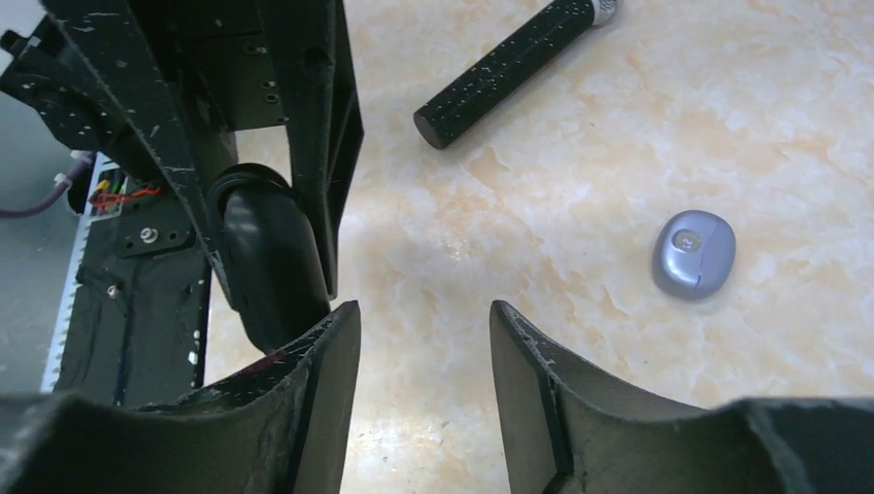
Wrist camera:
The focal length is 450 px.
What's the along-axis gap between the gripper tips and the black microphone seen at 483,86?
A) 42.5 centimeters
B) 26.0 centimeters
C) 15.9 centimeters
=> B) 26.0 centimeters
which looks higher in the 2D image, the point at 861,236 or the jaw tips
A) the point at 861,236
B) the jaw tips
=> A) the point at 861,236
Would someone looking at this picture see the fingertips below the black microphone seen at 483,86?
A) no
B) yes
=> B) yes
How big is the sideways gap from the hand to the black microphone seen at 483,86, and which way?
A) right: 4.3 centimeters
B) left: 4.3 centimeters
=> A) right: 4.3 centimeters
